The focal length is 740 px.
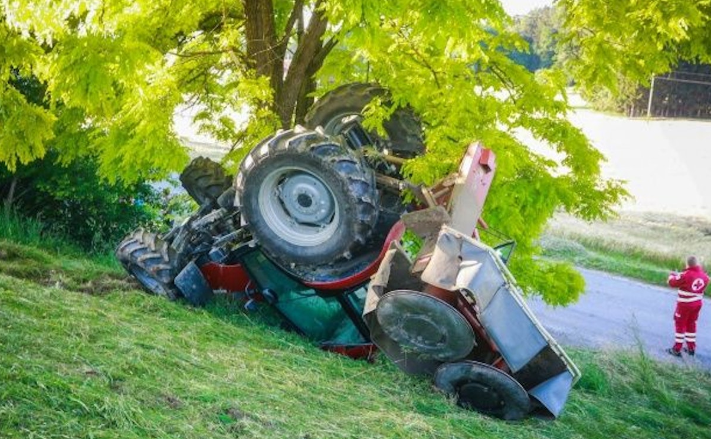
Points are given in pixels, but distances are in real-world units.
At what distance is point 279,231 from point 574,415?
2795 mm

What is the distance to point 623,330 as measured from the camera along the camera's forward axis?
493 inches

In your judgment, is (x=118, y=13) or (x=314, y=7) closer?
(x=118, y=13)

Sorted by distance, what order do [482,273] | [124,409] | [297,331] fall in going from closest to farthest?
[124,409]
[482,273]
[297,331]

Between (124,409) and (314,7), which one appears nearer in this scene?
(124,409)

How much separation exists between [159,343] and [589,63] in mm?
5257

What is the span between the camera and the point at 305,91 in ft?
30.6

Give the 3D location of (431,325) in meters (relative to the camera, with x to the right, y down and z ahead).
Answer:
(0.50, 0.70, 4.85)

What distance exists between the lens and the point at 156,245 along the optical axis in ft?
23.7

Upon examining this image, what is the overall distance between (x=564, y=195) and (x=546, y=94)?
1126 millimetres

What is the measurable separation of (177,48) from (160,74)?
1.77m

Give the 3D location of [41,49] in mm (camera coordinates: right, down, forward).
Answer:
(-3018, -1633, 7057)

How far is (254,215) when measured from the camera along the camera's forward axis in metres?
6.11

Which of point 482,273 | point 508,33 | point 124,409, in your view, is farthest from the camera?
point 508,33

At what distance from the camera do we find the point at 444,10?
5.44 meters

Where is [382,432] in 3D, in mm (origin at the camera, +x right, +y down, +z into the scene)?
(154, 1207, 4171)

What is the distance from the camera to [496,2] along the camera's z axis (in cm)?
614

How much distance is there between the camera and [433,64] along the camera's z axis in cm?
748

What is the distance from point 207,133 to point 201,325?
156 inches

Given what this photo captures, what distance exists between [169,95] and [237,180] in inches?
87.5

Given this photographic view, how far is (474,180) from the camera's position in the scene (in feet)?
19.1

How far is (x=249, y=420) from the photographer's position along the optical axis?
3853 mm

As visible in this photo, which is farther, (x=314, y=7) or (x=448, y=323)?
(x=314, y=7)
